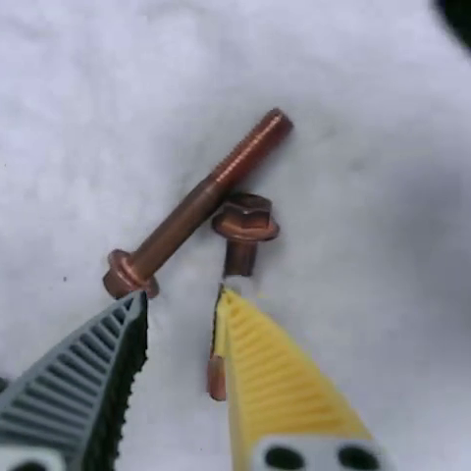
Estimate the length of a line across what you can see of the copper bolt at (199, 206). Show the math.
Real size ≈ 7.7 cm
Endpoints: (112, 294), (288, 119)
Size in pixels = √((288 - 112)² + (294 - 119)²) = 248 px
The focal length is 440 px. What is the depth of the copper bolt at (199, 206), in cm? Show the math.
Depth = focal length · real size / size in pixels = 440 · 7.7 / 248 = 13.7 cm
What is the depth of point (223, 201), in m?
0.14
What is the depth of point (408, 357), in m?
0.15
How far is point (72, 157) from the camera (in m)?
0.15
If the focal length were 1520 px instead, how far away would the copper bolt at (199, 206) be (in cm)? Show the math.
Depth = focal length · real size / size in pixels = 1520 · 7.7 / 248 = 47.2 cm
